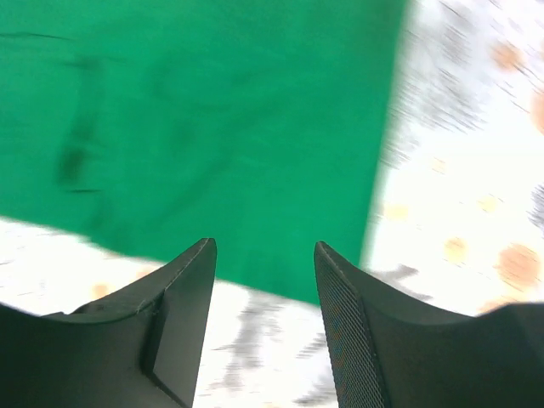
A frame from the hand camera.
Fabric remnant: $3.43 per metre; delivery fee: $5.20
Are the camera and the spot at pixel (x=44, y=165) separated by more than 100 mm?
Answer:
Yep
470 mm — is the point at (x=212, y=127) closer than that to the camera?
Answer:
Yep
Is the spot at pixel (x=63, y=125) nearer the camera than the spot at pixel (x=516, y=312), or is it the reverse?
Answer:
The spot at pixel (x=516, y=312)
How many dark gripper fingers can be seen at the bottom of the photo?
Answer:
There are two dark gripper fingers.
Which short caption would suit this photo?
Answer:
Gripper above a green cloth
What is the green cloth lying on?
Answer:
The green cloth is lying on a white surface patterned with grey marks and orange spots.
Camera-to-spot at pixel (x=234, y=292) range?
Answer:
233 mm
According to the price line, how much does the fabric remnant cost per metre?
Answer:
$3.43 per metre
